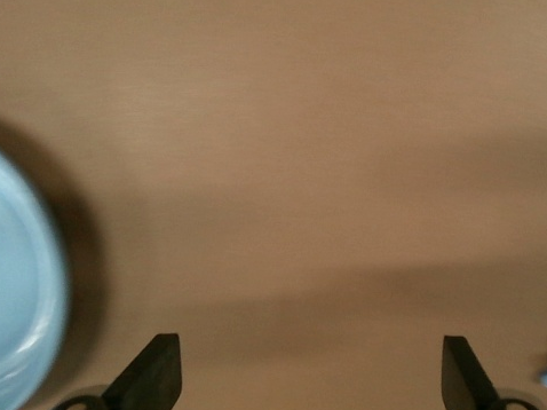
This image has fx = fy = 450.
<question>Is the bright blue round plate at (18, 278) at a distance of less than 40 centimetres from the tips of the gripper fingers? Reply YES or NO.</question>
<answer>YES</answer>
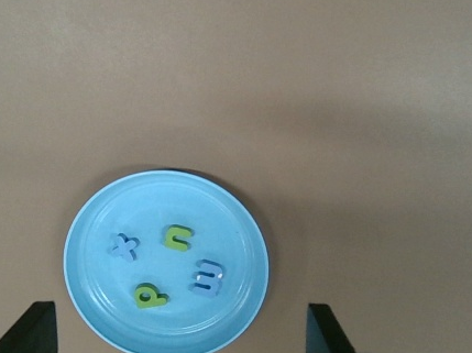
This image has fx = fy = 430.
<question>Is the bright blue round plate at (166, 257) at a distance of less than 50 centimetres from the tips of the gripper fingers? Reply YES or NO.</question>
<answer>YES</answer>
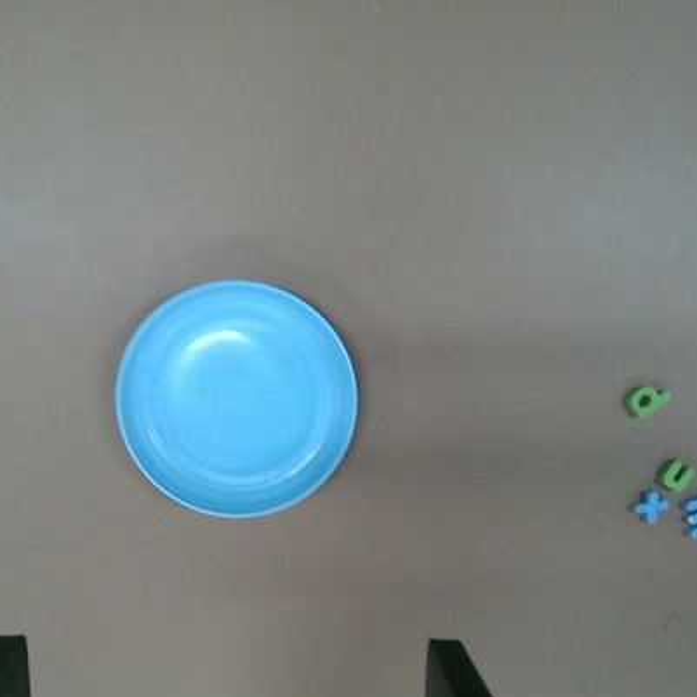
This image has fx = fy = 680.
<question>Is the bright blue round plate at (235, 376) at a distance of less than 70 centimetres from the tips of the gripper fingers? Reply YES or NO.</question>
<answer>YES</answer>
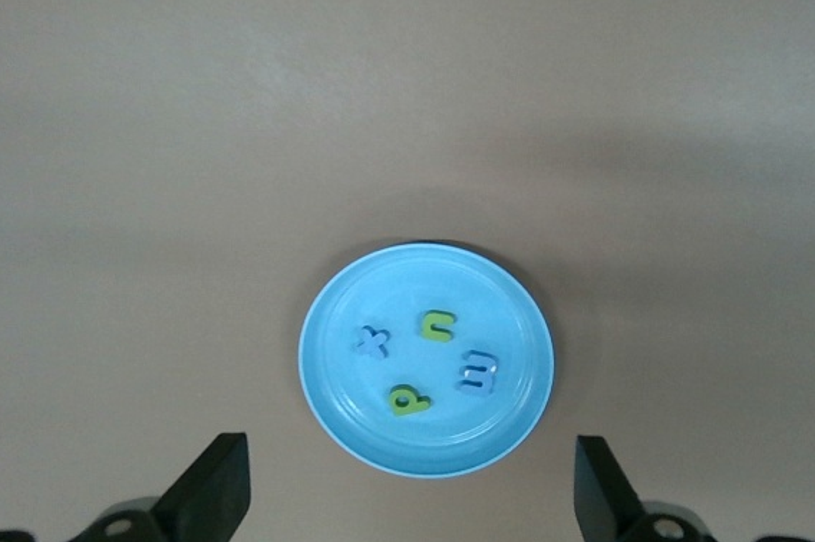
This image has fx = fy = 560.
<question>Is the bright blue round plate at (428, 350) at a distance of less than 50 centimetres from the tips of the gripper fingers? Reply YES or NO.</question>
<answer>YES</answer>
